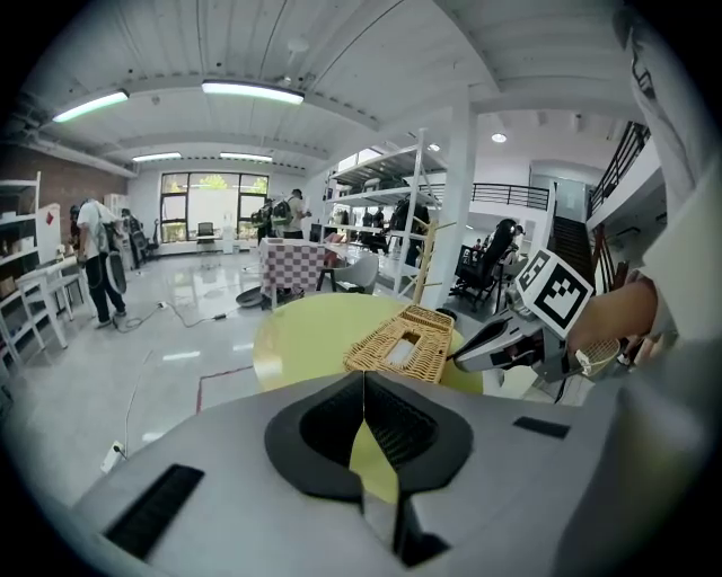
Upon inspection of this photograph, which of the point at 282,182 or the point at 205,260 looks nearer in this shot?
the point at 205,260

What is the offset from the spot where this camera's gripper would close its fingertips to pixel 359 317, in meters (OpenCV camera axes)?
(-0.018, 0.045, 0.445)

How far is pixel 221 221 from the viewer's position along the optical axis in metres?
4.054

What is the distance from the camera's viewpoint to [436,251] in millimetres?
1757

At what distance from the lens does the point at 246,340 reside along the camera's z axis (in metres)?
1.286

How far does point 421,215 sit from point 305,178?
16.464 ft

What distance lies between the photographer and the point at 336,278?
1484 millimetres

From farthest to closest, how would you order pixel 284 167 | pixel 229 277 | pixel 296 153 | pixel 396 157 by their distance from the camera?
pixel 284 167 → pixel 296 153 → pixel 229 277 → pixel 396 157

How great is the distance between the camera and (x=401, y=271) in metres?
1.631

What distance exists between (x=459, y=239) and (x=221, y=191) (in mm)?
6025

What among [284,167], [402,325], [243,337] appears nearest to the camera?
[402,325]

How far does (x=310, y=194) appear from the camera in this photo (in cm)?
508.1

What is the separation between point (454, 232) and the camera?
1.560m

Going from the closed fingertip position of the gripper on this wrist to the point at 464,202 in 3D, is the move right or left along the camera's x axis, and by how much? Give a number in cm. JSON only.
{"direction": "right", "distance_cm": 103.2}

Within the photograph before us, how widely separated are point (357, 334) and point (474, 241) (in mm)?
9435

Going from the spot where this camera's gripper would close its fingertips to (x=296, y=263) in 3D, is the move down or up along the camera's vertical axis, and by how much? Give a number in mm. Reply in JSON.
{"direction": "up", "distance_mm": 312}

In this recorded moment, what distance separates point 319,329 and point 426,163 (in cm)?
204.3

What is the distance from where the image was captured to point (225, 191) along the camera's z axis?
379.2cm

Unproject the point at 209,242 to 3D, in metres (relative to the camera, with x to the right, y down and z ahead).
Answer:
(-4.318, -1.264, 3.767)

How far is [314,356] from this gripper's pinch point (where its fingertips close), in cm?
28.4

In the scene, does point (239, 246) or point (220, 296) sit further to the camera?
point (239, 246)

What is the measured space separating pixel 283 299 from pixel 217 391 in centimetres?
138.8

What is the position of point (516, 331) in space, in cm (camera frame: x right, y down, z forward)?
(17.9, 5.2, 15.5)

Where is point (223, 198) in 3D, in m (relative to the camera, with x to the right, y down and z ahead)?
(-4.075, -2.618, 3.858)

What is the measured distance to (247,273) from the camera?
293.1 centimetres

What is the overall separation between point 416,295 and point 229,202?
234.38 inches

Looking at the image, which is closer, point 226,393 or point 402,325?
point 402,325
